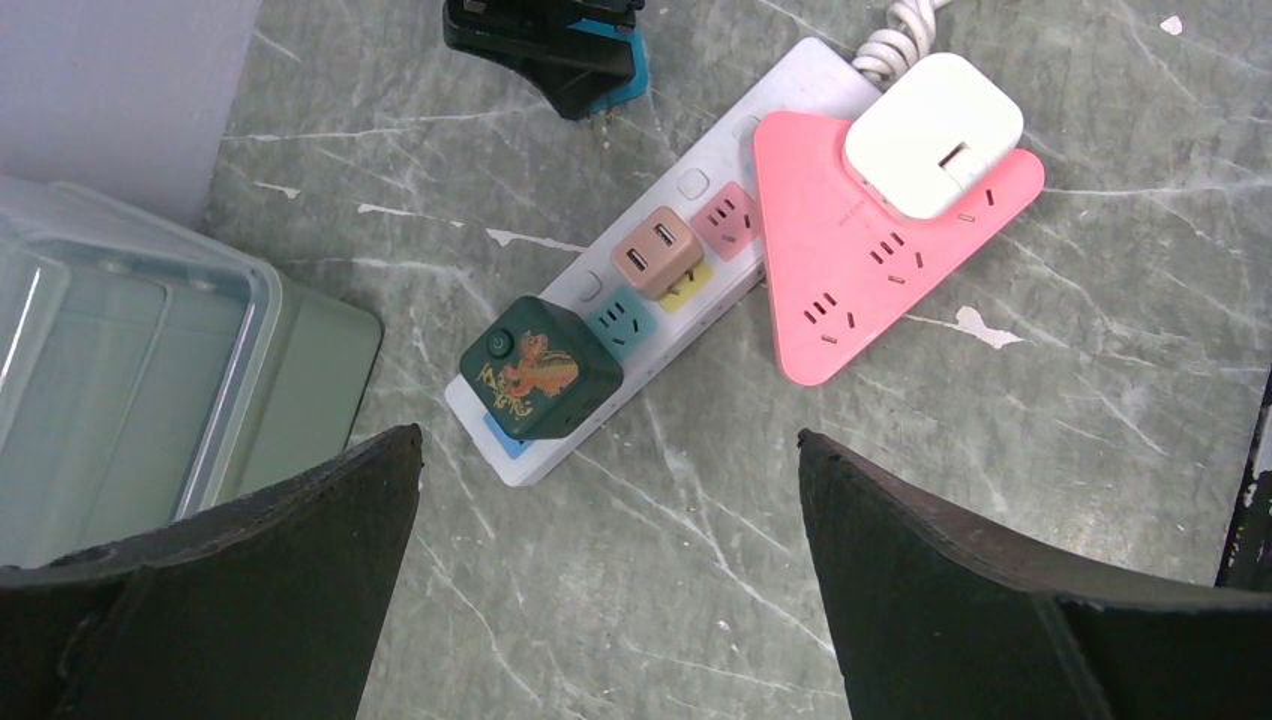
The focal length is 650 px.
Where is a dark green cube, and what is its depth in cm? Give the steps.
Location: (540, 371)
Edges: (492, 414), (586, 326)
Span in pixels = √((586 − 492)² + (414 − 326)²) = 129 px
True span ≈ 6.7 cm
Distance from the camera = focal length × true span ÷ span in pixels = 650 × 6.7 ÷ 129 = 33.8 cm
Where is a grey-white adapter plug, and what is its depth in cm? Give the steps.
Location: (938, 131)
Edges: (876, 191), (988, 80)
Span in pixels = √((988 − 876)² + (191 − 80)²) = 158 px
True span ≈ 6.5 cm
Distance from the camera = focal length × true span ÷ span in pixels = 650 × 6.5 ÷ 158 = 26.7 cm
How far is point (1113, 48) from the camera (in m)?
0.331
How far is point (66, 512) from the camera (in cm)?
30.1
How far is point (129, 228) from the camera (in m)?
0.349
